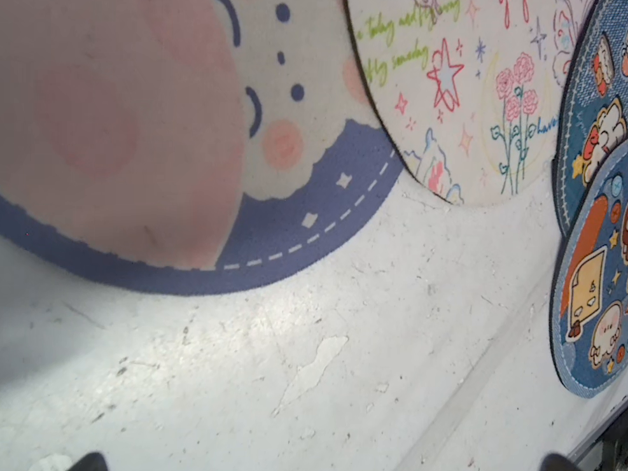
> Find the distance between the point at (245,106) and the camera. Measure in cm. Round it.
13 centimeters
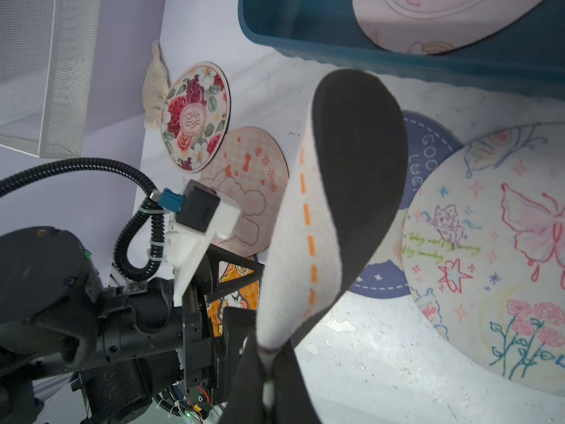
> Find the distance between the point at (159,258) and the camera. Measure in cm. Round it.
19 centimeters
